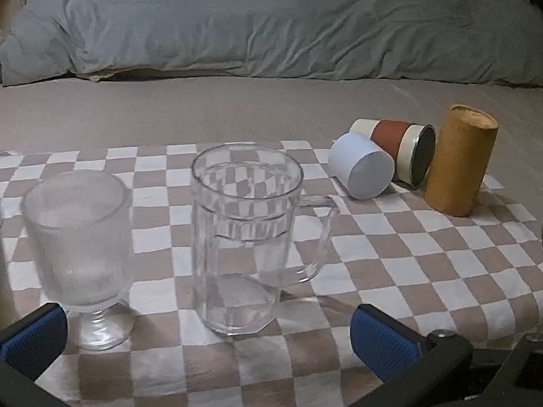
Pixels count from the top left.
### On the screen, to get to the white cup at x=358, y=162, which vertical direction does the checkered cloth at x=479, y=276 need to take?
up

### Considering only width, is the white cup too wide to pass between fingers opened to 0.053 metres? Return a boolean.
True

### In the wrist camera image, does the checkered cloth at x=479, y=276 need to be moved right or left to be at the white cup?
left

